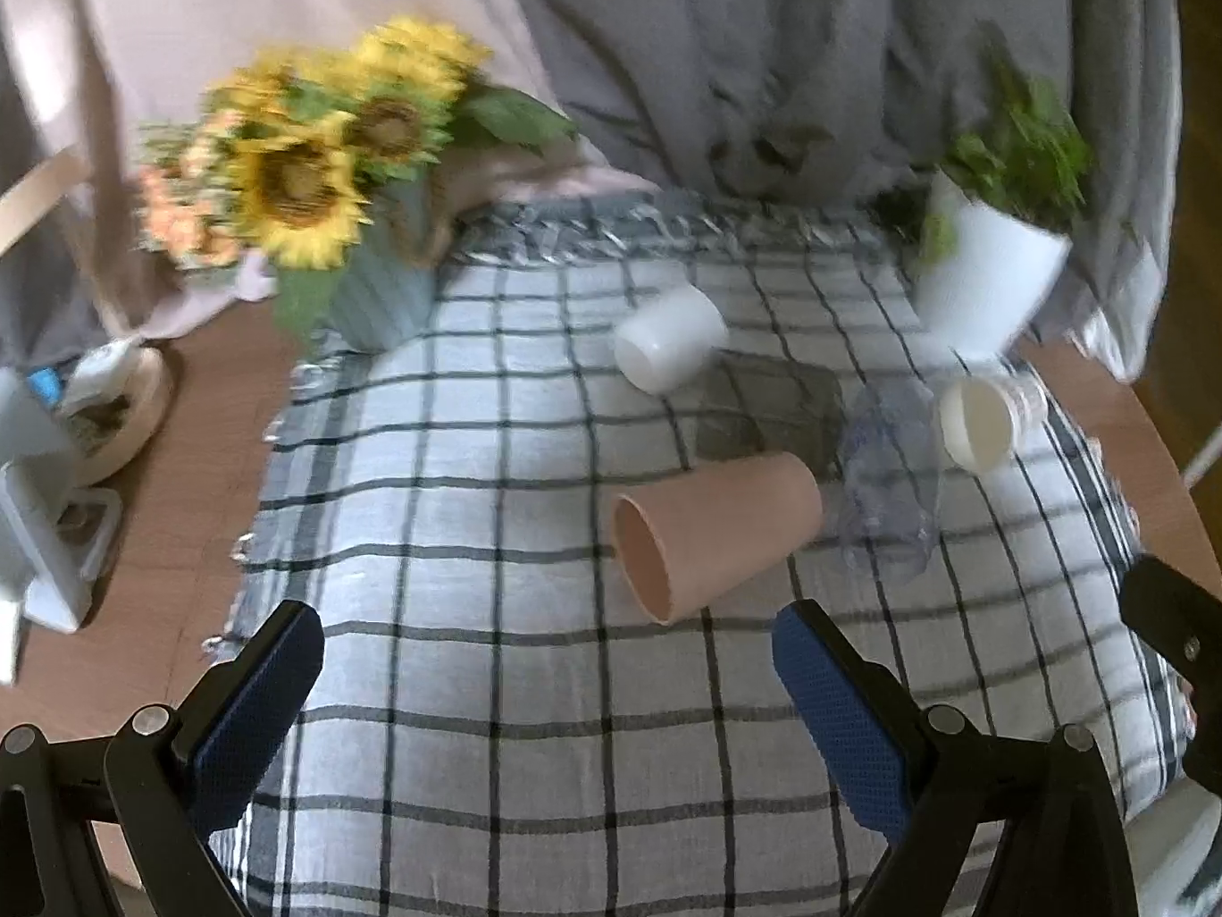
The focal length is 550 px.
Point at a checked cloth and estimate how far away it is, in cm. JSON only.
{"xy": [521, 787], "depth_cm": 24.7}
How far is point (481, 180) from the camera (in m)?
0.495
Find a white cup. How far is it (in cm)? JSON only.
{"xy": [670, 335], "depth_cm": 36.6}
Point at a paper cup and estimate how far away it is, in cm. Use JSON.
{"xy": [695, 534], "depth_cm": 25.8}
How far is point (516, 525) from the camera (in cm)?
34.7
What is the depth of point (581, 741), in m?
0.260
